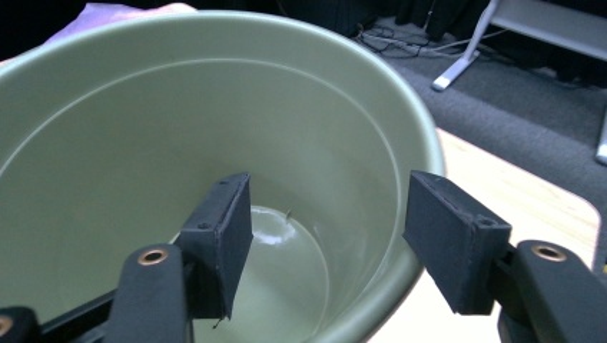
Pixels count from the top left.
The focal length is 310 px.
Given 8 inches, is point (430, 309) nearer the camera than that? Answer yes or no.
no

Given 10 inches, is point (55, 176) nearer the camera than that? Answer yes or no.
yes

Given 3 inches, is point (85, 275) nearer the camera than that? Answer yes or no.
no

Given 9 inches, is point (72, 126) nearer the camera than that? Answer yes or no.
yes

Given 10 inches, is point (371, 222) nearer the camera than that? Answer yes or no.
yes

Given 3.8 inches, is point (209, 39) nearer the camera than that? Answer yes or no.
no

